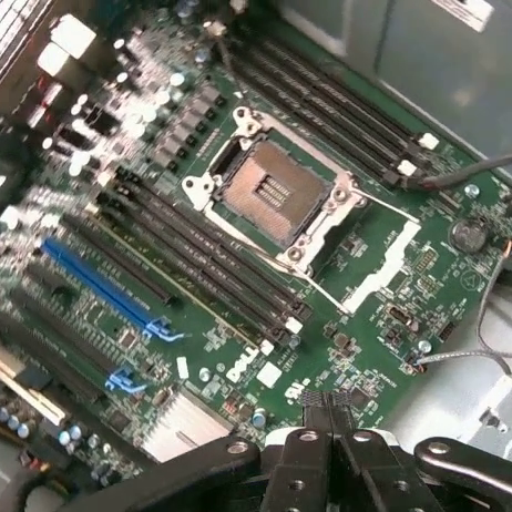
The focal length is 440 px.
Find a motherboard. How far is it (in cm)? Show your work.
Position in the image: (216, 249)
Opposite edges: (88, 464), (362, 80)
Apparent size = sqrt((362 - 88)^2 + (464 - 80)^2) = 472 px
Real size: about 31.1 cm
Distance from the camera = focal length * real size / apparent size = 440 * 31.1 / 472 = 29.0 cm
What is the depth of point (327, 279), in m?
0.28
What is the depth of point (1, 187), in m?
0.28
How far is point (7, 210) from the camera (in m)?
0.29
